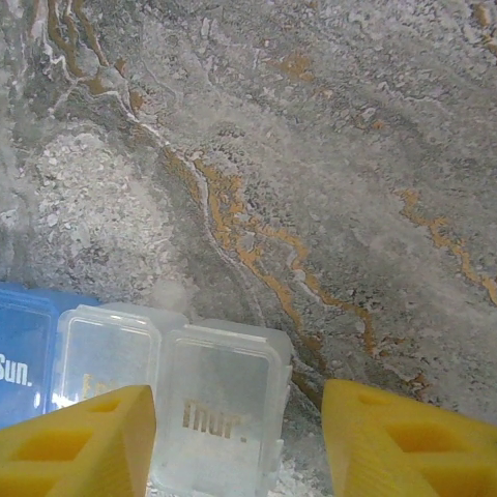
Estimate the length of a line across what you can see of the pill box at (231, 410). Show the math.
Real size ≈ 2.9 cm
Endpoints: (158, 403), (281, 416)
Apparent size = √((281 − 158)² + (416 − 403)²) = 124 px
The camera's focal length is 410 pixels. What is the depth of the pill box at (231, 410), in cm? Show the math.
Depth = focal length × real size ÷ apparent size = 410 × 2.9 ÷ 124 = 9.6 cm
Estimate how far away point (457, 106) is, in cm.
9.9
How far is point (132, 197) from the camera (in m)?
0.123
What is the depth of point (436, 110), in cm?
10.0
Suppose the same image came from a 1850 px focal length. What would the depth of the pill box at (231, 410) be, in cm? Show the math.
Depth = focal length × real size ÷ apparent size = 1850 × 2.9 ÷ 124 = 43.3 cm
